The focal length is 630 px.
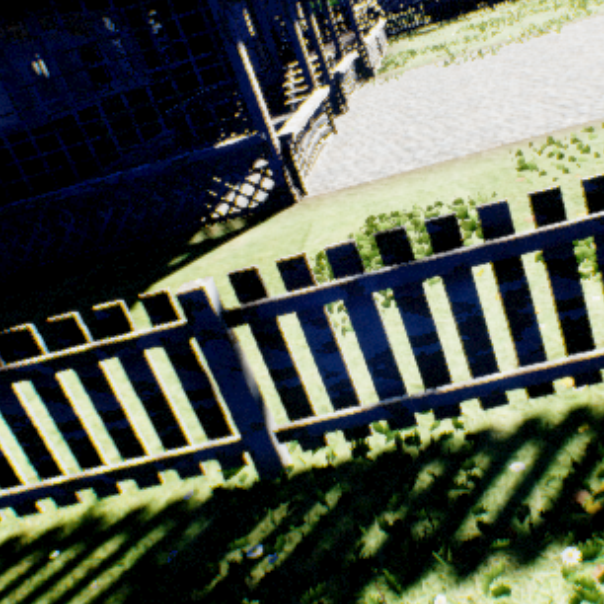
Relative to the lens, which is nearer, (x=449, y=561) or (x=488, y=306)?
(x=449, y=561)

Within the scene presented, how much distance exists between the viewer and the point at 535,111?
29.8ft

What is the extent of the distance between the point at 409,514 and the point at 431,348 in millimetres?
842

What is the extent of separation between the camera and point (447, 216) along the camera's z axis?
316 cm

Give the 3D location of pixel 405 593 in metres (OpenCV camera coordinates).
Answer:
(0.49, 1.27, 3.02)

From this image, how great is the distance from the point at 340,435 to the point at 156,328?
1.31 m

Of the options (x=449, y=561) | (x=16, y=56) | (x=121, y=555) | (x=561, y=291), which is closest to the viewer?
(x=449, y=561)

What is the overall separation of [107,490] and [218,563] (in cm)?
114

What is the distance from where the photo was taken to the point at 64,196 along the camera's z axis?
9.46 meters

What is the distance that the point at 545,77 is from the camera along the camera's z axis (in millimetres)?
10895

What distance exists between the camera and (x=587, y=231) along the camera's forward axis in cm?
302

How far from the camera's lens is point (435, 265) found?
3261mm

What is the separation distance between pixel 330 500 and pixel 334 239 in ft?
12.9

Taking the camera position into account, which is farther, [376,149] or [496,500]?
[376,149]

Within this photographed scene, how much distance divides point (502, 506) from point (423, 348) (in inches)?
35.0

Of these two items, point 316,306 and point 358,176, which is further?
point 358,176

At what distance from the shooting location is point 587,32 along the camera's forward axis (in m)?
13.8

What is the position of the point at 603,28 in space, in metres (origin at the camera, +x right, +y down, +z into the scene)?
(7.32, -6.63, 13.58)

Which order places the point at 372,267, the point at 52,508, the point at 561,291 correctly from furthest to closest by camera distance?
the point at 372,267
the point at 52,508
the point at 561,291

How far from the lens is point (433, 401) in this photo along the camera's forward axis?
3672 millimetres

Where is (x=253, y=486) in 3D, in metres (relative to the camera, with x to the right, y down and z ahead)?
(-0.23, 1.03, 4.01)

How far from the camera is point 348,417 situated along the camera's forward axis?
382 cm

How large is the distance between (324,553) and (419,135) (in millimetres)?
8127
